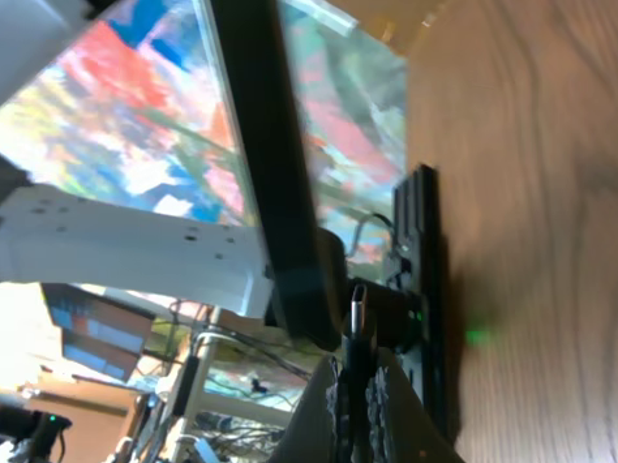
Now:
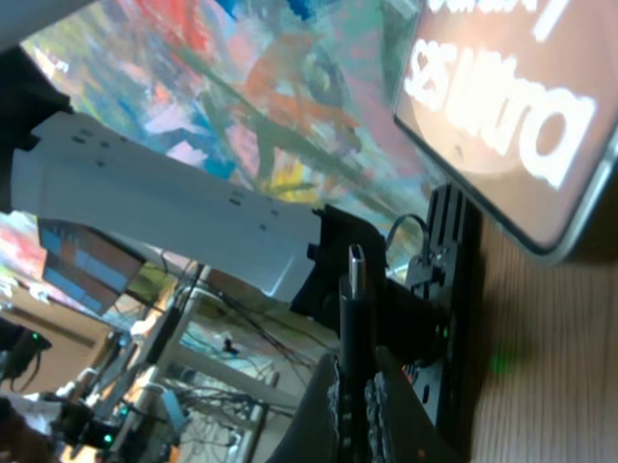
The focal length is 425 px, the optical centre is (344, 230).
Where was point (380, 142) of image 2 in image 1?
[350, 155]
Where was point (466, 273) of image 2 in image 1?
[432, 257]
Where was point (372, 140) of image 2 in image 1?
[342, 155]
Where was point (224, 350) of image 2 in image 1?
[254, 390]
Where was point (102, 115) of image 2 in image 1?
[86, 187]
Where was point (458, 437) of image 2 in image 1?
[449, 411]
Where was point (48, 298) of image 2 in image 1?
[73, 376]
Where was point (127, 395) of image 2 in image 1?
[161, 453]
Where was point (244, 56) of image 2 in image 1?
[204, 103]
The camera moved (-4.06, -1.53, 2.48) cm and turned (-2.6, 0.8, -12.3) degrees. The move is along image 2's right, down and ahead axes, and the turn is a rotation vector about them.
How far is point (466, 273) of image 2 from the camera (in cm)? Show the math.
Same point in image 1: (432, 257)
Lens distortion: small
Without the rotation = (432, 257) rotated by (2.6, -0.8, 12.3) degrees = (420, 255)
Shift in x = 420 - 466 = -46 px
Pixels from centre = 420 - 344 = 76 px
Depth = (focal length * move right - pixels from centre * move ahead) / shift = (425 * (-4.06) - 76 * 2.48) / (-46) = (-1725.5 - 188.48) / (-46) = -1913.98 / (-46) = 41.6 cm
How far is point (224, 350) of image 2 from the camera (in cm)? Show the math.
Same point in image 1: (254, 390)
Lens distortion: small
Without the rotation = (254, 390) rotated by (2.6, -0.8, 12.3) degrees = (220, 346)
Shift in x = 220 - 224 = -4 px, too small to triangulate
Depth ≈ 269.1 cm
